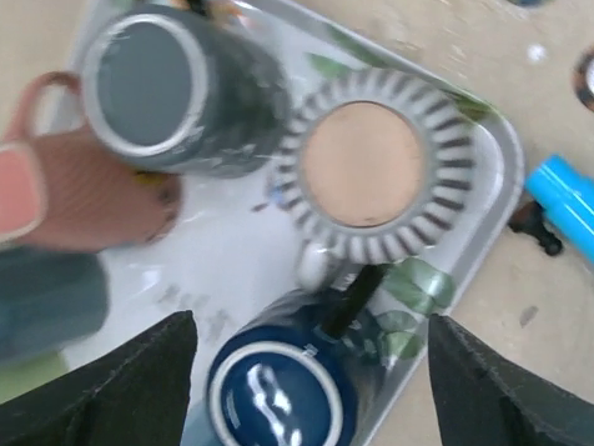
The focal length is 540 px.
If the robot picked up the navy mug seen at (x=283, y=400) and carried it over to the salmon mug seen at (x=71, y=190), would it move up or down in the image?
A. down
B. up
B
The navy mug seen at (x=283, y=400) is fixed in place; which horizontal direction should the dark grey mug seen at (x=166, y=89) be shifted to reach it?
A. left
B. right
B
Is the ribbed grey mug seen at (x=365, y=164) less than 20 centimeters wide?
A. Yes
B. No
A
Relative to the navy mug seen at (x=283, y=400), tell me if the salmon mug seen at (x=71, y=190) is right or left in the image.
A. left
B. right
A
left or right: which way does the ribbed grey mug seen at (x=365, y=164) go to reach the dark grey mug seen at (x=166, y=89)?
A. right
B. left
B
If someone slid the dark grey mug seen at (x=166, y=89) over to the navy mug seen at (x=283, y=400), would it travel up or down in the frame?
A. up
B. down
B
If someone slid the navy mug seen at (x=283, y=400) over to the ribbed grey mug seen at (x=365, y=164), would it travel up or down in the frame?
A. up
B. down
A
